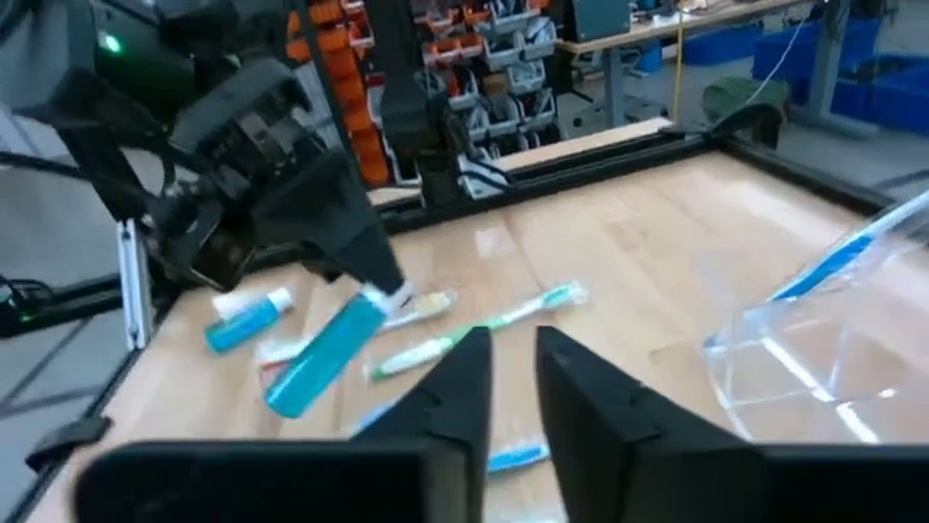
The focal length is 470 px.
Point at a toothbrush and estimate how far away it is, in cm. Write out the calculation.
Position in the image: (569, 292)
Edge pixels: (371, 372), (582, 289)
Span in the image = sqrt((582 - 371)^2 + (372 - 289)^2) = 227 px
True span ≈ 19.9 cm
Depth = focal length * true span / span in the image = 470 * 19.9 / 227 = 41.2 cm
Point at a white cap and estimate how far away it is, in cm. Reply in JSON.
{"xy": [279, 297], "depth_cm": 49.9}
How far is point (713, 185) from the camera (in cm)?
54.1
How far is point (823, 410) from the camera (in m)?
0.277
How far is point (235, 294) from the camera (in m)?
0.559
